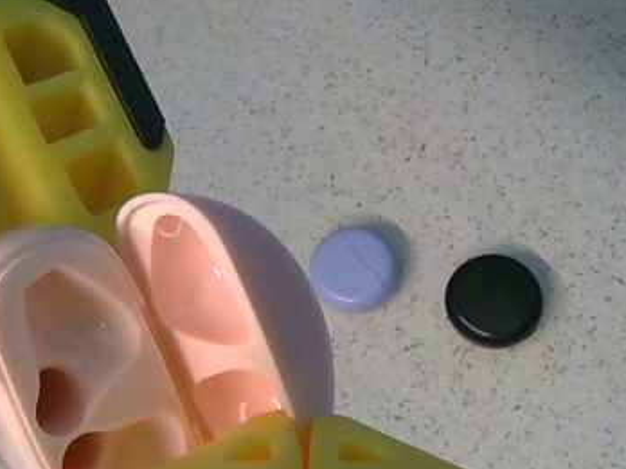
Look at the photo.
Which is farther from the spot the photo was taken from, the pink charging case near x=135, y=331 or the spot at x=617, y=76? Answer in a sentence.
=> Seen from the camera, of the pink charging case near x=135, y=331 and the spot at x=617, y=76 the further one is the spot at x=617, y=76.
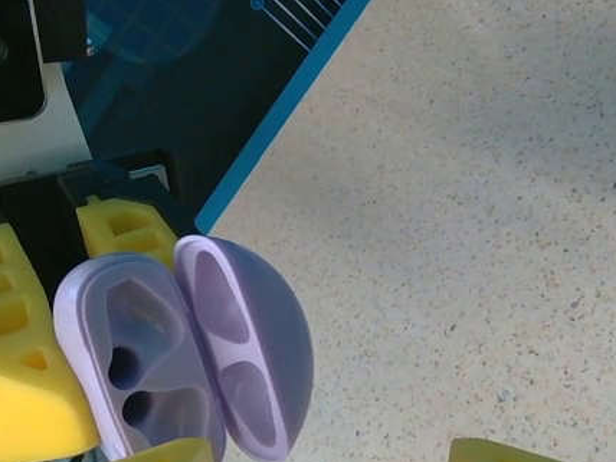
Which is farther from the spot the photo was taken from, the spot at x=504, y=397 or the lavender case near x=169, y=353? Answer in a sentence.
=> Seen from the camera, of the spot at x=504, y=397 and the lavender case near x=169, y=353 the further one is the spot at x=504, y=397.
